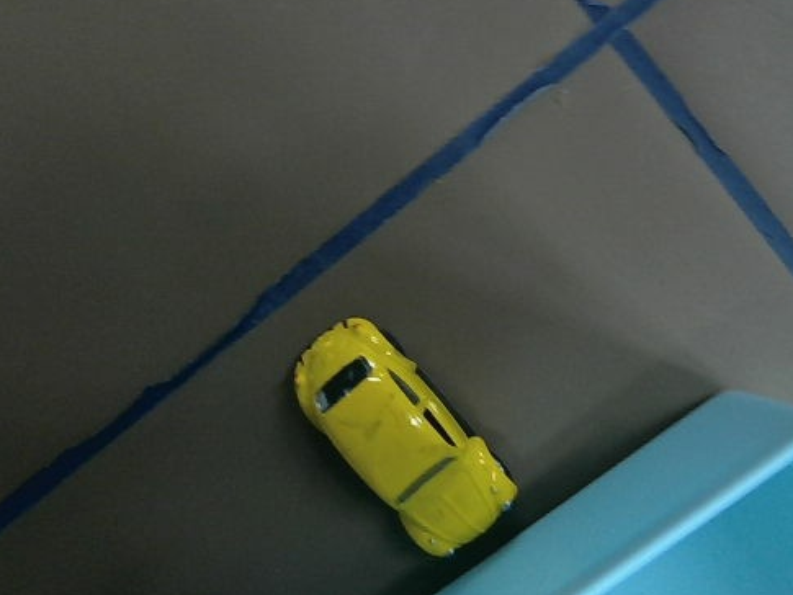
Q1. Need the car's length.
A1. The span of the car along its longest direction is 4.1 in.

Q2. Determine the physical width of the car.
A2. To grasp the car, the gripper must open about 1.8 in.

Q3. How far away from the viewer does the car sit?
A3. The distance between the camera and the car comes out to 11.6 in.

